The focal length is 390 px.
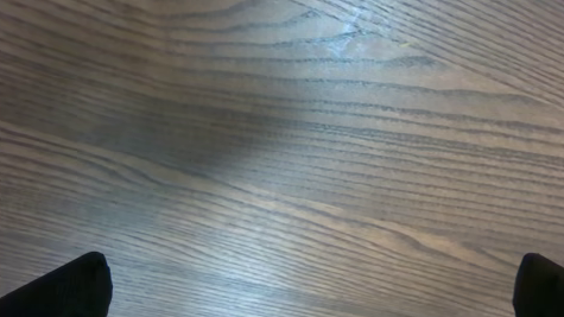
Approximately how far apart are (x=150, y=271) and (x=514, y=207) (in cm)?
27.7

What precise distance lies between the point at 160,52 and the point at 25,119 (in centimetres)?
9.1

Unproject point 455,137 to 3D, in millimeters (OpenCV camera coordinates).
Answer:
(124, -15, 268)

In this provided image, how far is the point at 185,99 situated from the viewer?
243 millimetres

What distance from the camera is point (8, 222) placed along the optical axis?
0.259 m

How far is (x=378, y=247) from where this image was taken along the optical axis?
0.291 meters

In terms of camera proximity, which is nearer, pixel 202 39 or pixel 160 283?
pixel 202 39

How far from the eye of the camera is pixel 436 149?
270 millimetres

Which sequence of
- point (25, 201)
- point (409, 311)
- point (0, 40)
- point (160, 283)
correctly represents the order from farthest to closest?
point (409, 311)
point (160, 283)
point (25, 201)
point (0, 40)

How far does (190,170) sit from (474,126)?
7.88 inches

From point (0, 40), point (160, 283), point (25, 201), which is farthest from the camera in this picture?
point (160, 283)

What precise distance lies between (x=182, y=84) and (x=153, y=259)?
124mm

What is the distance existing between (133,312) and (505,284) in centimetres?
29.4

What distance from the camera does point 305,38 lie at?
0.237 meters

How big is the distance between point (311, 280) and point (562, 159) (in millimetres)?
214

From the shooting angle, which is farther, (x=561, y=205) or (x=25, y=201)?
(x=561, y=205)

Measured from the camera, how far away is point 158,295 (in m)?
0.286

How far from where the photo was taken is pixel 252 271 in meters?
0.287

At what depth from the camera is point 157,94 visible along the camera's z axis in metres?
0.241

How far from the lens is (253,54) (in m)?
0.238

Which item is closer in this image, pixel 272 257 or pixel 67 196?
pixel 67 196

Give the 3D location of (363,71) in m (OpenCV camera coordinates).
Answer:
(0.054, -0.057, 0.247)

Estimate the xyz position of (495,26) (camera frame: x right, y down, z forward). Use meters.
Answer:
(0.144, -0.089, 0.245)
